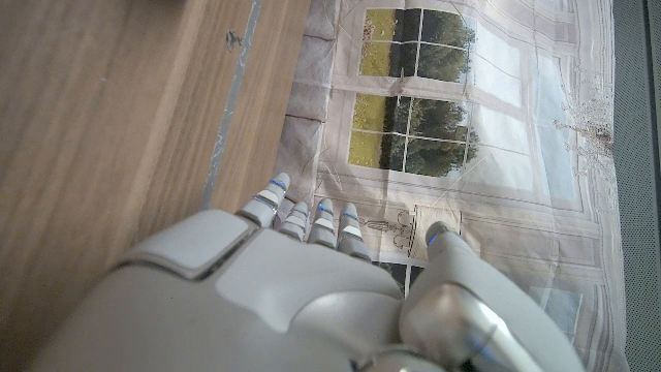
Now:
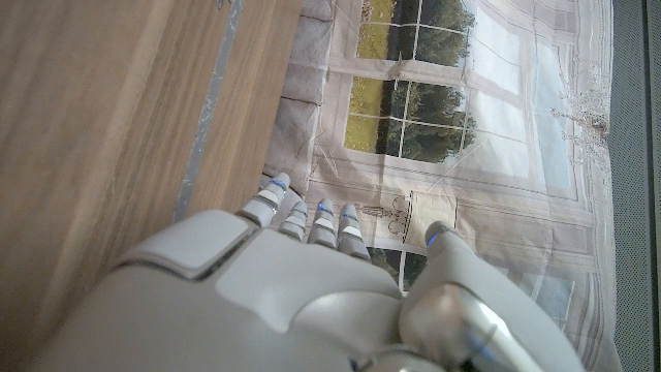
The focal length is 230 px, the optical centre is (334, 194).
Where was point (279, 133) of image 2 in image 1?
[284, 151]
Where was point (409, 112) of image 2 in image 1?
[412, 127]
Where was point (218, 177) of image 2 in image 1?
[228, 204]
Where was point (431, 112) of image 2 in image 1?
[433, 127]
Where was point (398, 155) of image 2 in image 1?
[401, 170]
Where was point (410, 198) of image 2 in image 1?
[414, 213]
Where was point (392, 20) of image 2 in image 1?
[394, 37]
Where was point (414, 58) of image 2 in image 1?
[416, 74]
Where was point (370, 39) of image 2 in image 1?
[372, 57]
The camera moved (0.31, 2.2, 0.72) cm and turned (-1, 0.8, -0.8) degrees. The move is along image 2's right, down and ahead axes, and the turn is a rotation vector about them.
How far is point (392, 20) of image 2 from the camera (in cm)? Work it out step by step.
In image 1: (394, 37)
Lens distortion: small, but non-square pixels can throw off triangulation
Estimated depth ~ 50.0 cm
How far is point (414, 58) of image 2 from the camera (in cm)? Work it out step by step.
In image 1: (416, 74)
Lens distortion: small, but non-square pixels can throw off triangulation
Estimated depth ~ 48.9 cm
